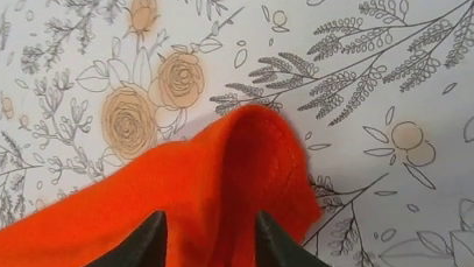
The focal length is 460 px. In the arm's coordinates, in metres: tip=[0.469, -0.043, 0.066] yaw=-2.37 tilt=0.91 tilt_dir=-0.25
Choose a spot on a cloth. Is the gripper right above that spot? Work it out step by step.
Cloth: pixel (242, 168)
Going straight down, the gripper lands at: (276, 196)
Error right in the picture ≈ -0.014 m
Error up in the picture ≈ 0.011 m
Picture right, in the arm's axes = (cos(yaw), sin(yaw)) = (cos(-2.37), sin(-2.37)) = (-0.717, -0.697)
Picture up, in the arm's axes = (-sin(yaw), cos(yaw)) = (0.697, -0.717)
Move = error right · picture right + error up · picture up = -0.014 · (-0.717, -0.697) + 0.011 · (0.697, -0.717) = (0.018, 0.002) m
Target = tip + move = (0.469, -0.043) + (0.018, 0.002) = (0.487, -0.041) m
Distance to move = √(0.018² + 0.002²) = 0.018 m
Lined up (within 0.02 m)? 0.018 < 0.02, so yes
